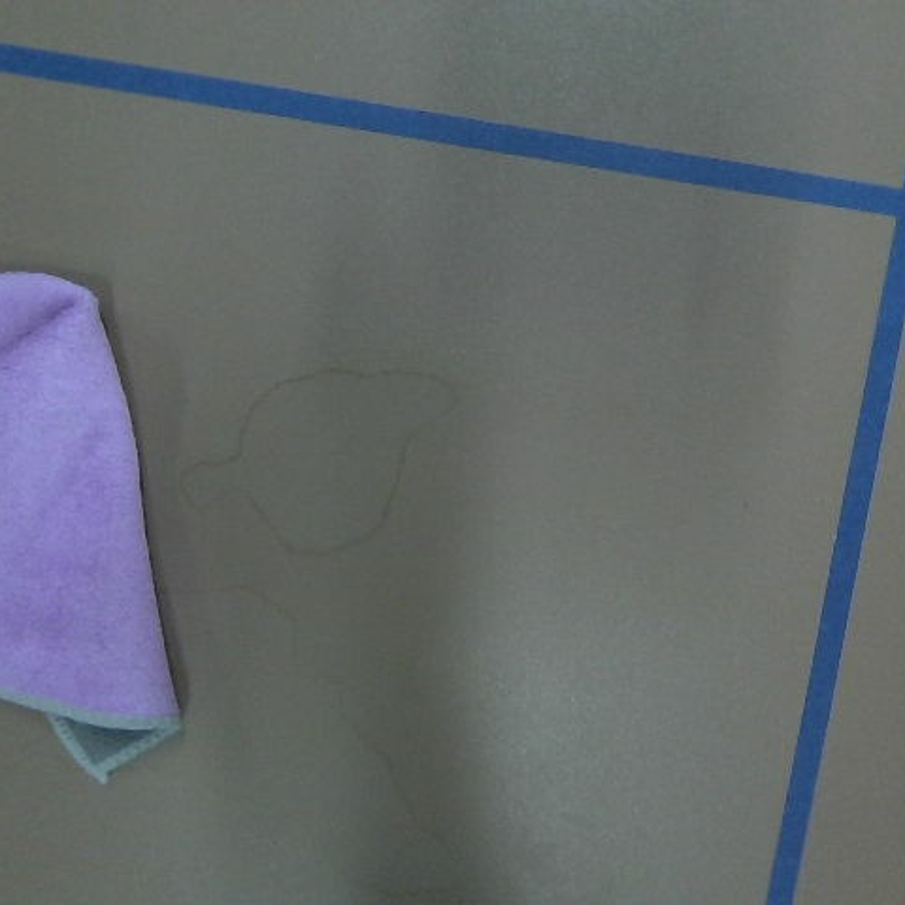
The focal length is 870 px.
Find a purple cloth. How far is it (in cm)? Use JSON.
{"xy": [25, 598], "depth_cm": 31.0}
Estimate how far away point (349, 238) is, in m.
0.318
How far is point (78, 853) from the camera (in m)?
0.332
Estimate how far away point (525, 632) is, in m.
0.325
